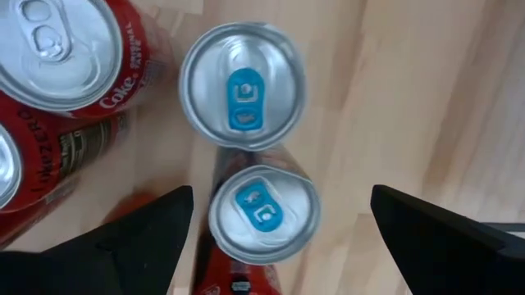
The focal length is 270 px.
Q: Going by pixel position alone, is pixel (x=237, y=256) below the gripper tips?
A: yes
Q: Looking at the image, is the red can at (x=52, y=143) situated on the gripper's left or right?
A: left
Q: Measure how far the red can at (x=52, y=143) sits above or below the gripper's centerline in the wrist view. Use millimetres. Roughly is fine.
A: up 14 mm
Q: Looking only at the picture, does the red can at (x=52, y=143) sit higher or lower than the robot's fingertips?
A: higher
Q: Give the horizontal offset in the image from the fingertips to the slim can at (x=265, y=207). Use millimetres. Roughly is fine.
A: left 8 mm
